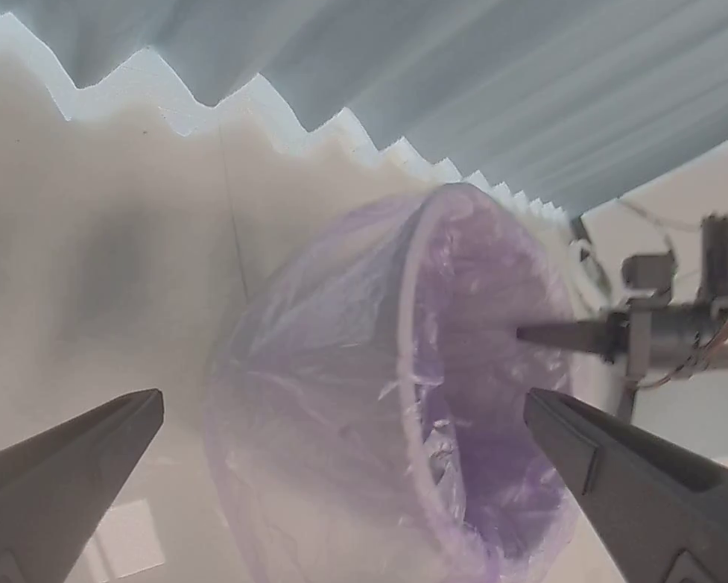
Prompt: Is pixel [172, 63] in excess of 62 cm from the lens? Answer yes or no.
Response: No.

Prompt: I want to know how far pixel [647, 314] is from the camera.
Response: 25.8 cm.

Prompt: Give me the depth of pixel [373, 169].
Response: 78.5 cm.

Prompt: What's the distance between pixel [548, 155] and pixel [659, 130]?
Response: 48.7 cm.

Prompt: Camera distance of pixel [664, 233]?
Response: 181.9 cm.

